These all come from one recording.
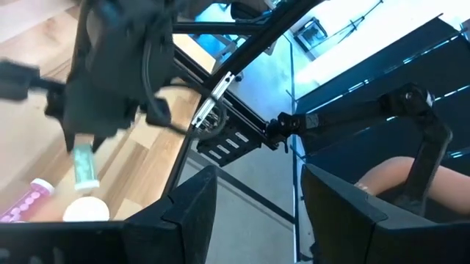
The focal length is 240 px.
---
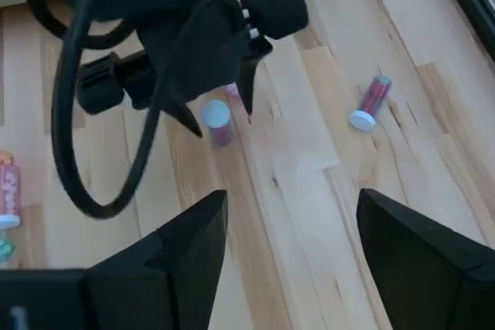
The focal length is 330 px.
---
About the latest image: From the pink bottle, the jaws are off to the right as seen in the photo.
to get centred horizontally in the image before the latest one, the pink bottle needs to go right.
